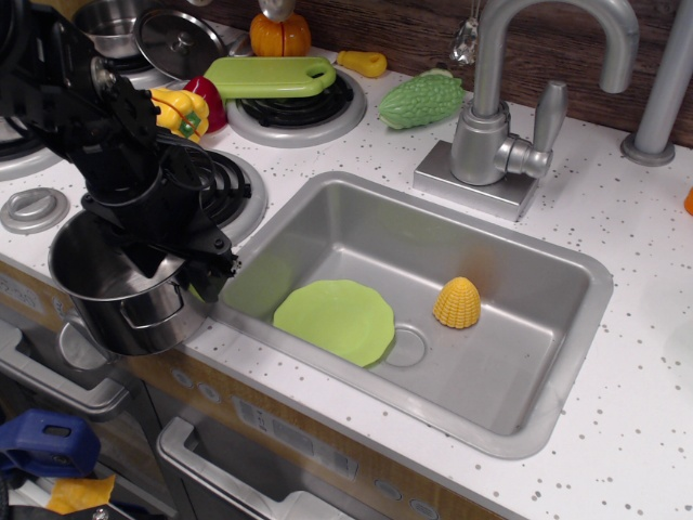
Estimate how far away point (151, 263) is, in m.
0.44
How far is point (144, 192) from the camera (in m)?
0.34
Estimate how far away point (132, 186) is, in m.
0.34
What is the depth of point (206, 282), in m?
0.39
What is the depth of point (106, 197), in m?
0.34
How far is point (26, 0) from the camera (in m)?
0.21
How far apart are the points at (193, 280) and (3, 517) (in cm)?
16.9
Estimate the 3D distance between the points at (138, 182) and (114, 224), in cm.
7.8
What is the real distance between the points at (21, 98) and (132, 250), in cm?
17.6
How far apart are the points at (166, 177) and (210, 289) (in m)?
0.08
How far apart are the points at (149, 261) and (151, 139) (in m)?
0.13
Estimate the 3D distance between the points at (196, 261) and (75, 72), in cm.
14.5
